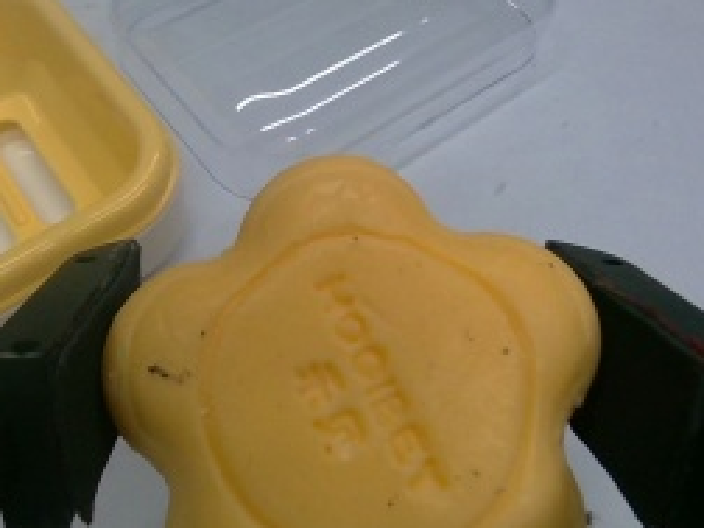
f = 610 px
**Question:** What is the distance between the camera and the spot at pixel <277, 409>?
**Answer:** About 2.6 inches.

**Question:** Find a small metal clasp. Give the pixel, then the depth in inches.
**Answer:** I'd need a view that shows the small metal clasp, and this one doesn't.

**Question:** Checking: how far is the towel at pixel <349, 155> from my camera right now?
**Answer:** This photo doesn't show any towel.

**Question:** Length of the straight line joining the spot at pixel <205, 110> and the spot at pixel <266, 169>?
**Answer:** Around 1.2 inches, point to point.

